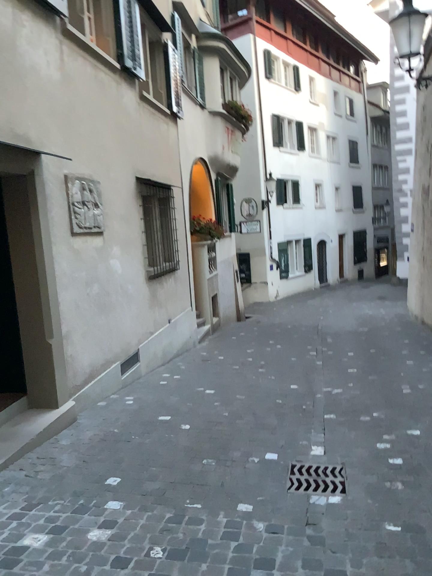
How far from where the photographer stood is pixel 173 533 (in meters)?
2.44

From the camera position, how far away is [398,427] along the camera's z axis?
3953 millimetres

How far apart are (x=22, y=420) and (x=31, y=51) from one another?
328 cm

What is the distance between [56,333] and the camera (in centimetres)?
441

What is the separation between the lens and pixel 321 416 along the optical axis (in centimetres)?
441

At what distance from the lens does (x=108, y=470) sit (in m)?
3.31

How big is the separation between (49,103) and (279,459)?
3748mm

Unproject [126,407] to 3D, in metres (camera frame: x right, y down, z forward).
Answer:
(-0.91, 1.28, 4.86)

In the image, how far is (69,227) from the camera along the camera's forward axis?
477cm

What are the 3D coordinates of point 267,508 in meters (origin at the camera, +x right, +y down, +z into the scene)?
(0.30, 1.30, 2.72)

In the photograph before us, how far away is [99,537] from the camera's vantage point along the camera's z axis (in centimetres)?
241

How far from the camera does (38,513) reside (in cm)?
270

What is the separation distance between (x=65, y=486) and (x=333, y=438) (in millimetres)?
2084

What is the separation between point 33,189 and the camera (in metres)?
4.18

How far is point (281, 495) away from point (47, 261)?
2812 millimetres

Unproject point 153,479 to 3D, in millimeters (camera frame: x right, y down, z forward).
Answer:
(-410, 1305, 3143)

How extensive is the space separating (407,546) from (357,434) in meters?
1.66
